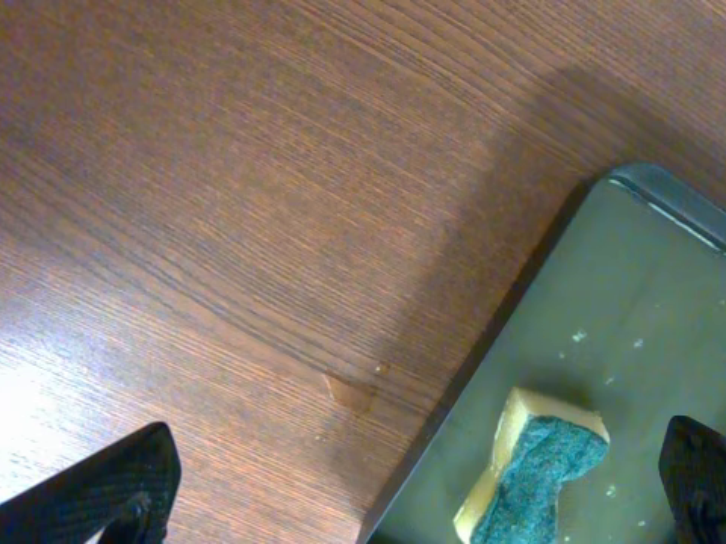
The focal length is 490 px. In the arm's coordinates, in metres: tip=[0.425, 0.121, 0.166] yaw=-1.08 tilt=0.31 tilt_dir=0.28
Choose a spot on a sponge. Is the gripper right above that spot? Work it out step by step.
Sponge: at (543, 469)
Where the gripper would land: (400, 285)
Offset right in the picture ≈ 0.076 m
Offset up in the picture ≈ -0.094 m
Picture right, in the arm's axes = (cos(yaw), sin(yaw)) = (cos(-1.08), sin(-1.08)) = (0.471, -0.882)
Picture up, in the arm's axes = (-sin(yaw), cos(yaw)) = (0.882, 0.471)
Move = offset right * picture right + offset up * picture up = 0.076 * (0.471, -0.882) + (-0.094) * (0.882, 0.471) = (-0.047, -0.111) m
New position = tip + move = (0.425, 0.121) + (-0.047, -0.111) = (0.378, 0.010) m
Distance to move = sqrt((-0.047)^2 + (-0.111)^2) = 0.121 m
Lined up (within 0.02 m)? 0.121 >= 0.02, so no
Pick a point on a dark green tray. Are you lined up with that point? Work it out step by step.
Dark green tray: at (664, 348)
Where the gripper would land: (400, 285)
Offset right in the picture ≈ 0.152 m
Offset up in the picture ≈ -0.037 m
Picture right, in the arm's axes = (cos(yaw), sin(yaw)) = (cos(-1.08), sin(-1.08)) = (0.471, -0.882)
Picture up, in the arm's axes = (-sin(yaw), cos(yaw)) = (0.882, 0.471)
Move = offset right * picture right + offset up * picture up = 0.152 * (0.471, -0.882) + (-0.037) * (0.882, 0.471) = (0.039, -0.151) m
New position = tip + move = (0.425, 0.121) + (0.039, -0.151) = (0.464, -0.030) m
Distance to move = sqrt(0.039^2 + (-0.151)^2) = 0.156 m
Lined up (within 0.02 m)? 0.156 >= 0.02, so no
